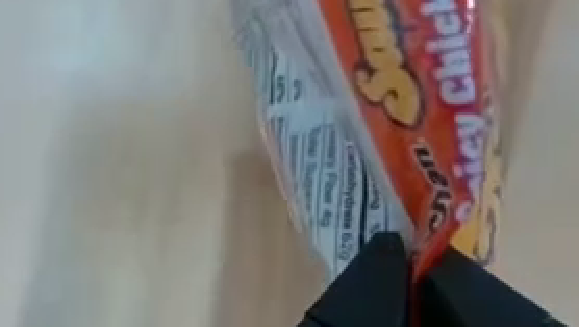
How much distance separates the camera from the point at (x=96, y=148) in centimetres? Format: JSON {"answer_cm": 19.6}
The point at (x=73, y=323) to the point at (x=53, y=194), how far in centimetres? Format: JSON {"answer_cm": 3.8}
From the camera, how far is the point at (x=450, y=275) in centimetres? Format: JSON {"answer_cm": 8.7}
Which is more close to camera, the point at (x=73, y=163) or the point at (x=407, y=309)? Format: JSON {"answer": "point at (x=407, y=309)"}
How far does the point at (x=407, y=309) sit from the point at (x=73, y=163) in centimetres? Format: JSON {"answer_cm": 13.8}
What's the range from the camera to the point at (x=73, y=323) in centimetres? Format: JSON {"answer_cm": 20.2}
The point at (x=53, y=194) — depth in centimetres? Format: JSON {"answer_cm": 19.7}
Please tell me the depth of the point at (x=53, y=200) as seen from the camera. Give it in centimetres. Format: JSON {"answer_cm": 19.7}
